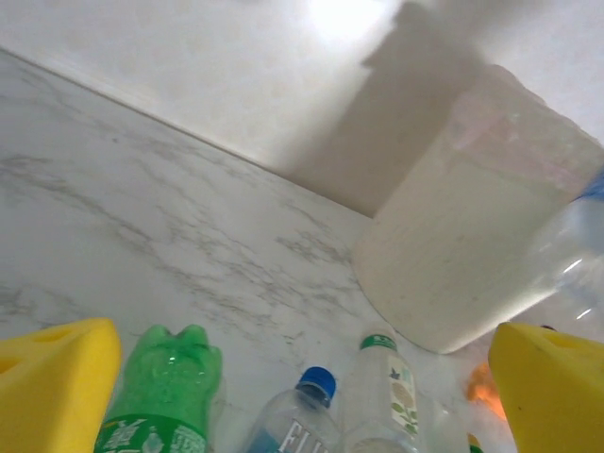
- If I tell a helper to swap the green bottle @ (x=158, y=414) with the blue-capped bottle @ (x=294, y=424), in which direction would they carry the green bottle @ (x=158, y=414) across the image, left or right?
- right
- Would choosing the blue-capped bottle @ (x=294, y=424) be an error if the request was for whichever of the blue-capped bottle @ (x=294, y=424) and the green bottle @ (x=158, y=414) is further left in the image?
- yes
